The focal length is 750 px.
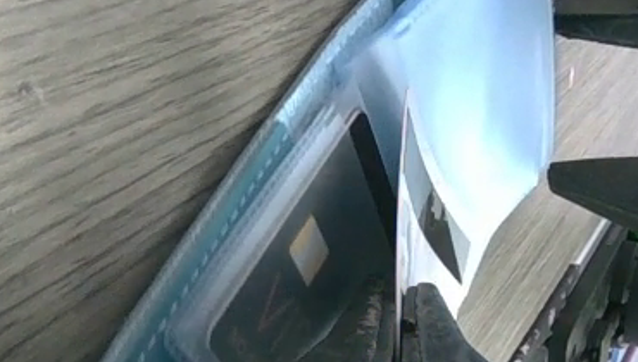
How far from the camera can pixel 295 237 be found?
14.1 centimetres

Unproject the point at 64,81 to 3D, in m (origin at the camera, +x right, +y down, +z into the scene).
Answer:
(-0.032, -0.013, 0.100)

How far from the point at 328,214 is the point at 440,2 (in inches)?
1.96

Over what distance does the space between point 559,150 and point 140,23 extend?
0.219m

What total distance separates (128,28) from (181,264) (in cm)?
3.8

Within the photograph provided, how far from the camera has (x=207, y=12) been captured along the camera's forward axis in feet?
0.390

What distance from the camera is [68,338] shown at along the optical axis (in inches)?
4.24

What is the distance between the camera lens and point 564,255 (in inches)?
12.84

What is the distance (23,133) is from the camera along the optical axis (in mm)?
96

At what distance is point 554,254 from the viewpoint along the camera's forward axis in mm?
311

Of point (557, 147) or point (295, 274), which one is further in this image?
point (557, 147)

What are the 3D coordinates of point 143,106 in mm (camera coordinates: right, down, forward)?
(-25, -11, 112)

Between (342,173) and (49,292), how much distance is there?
6.3 centimetres

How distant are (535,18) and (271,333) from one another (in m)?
0.104

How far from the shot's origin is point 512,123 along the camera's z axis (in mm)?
194

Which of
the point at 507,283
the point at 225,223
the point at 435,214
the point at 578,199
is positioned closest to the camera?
the point at 225,223

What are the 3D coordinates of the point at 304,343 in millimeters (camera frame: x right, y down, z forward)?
(-2, 32, 147)

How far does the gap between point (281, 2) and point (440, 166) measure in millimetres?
60

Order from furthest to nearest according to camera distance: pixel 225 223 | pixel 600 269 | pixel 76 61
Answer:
pixel 600 269 → pixel 225 223 → pixel 76 61

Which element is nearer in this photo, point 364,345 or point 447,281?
point 364,345

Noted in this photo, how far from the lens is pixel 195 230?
0.407 feet

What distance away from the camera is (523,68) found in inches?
7.39
